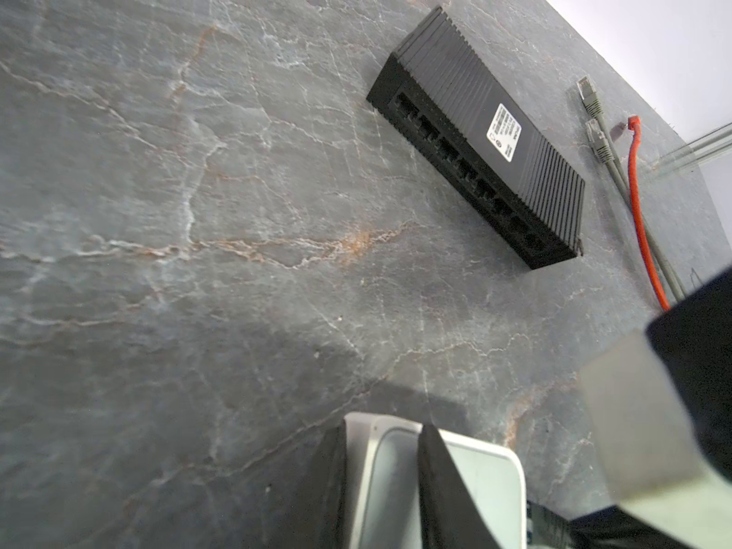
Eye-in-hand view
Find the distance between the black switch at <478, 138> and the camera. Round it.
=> ~16 centimetres
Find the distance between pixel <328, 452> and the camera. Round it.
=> ~8 centimetres
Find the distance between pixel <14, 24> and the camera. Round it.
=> ~10 centimetres
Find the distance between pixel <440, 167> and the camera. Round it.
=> ~17 centimetres
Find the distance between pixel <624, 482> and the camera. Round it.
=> ~6 centimetres
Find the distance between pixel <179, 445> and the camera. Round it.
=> ~9 centimetres
